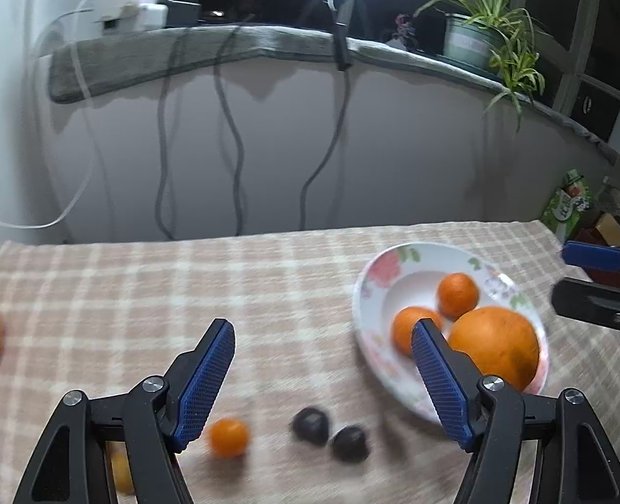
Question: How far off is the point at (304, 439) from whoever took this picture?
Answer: 6.4 inches.

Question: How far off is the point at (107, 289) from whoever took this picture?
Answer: 8.6 inches.

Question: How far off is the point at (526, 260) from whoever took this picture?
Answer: 13.3 inches.

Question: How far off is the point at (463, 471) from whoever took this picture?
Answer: 5.6 inches.

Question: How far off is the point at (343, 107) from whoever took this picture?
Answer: 16.2 inches.

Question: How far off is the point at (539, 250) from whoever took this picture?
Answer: 14.3 inches.

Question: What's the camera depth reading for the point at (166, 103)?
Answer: 13.5 inches.

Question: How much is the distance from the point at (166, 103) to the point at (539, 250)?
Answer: 22.8 inches.

